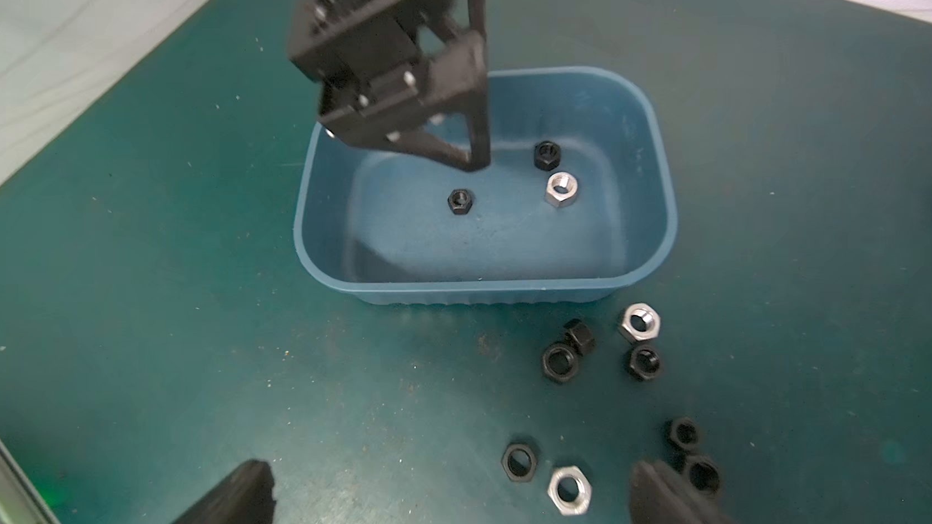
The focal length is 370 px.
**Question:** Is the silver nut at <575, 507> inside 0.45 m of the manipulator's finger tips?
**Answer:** yes

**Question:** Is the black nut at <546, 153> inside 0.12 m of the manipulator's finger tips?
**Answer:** no

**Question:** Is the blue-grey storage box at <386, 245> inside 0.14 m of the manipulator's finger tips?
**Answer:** no

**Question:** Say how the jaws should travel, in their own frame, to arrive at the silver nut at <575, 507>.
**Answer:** right: 0.082 m, down: 0.139 m and forward: 0.086 m

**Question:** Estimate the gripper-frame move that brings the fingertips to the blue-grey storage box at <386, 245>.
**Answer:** left: 0.050 m, down: 0.035 m and forward: 0.231 m

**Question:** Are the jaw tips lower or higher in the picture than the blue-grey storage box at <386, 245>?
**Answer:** lower

